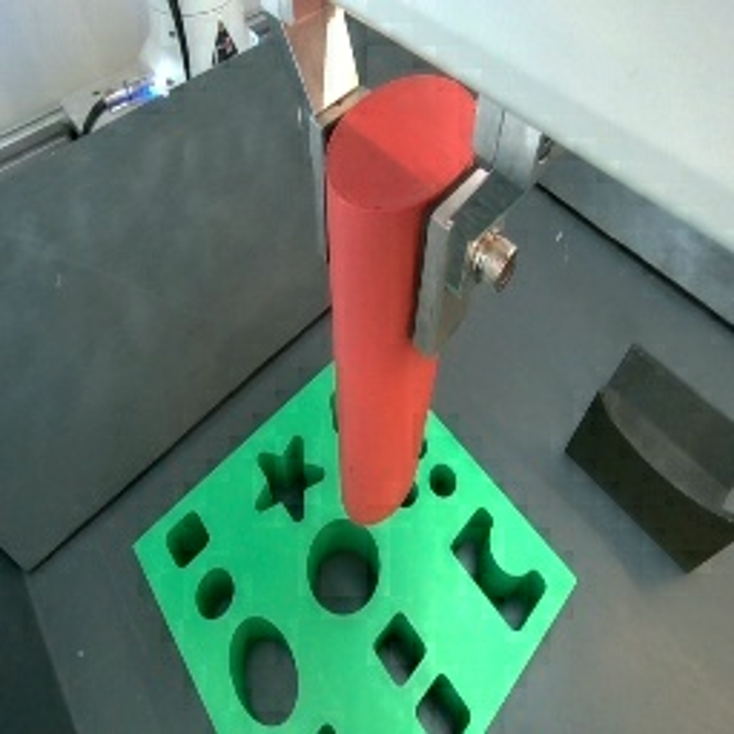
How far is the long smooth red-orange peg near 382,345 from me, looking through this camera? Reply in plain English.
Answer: About 141 millimetres from the camera.
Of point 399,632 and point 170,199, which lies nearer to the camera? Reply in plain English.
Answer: Point 399,632, I think.
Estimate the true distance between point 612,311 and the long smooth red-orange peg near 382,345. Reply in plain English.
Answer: I get 455 millimetres.
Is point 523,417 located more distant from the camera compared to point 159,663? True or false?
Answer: True.
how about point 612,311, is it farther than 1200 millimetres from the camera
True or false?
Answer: False.
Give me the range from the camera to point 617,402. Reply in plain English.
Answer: It's about 434 millimetres away.
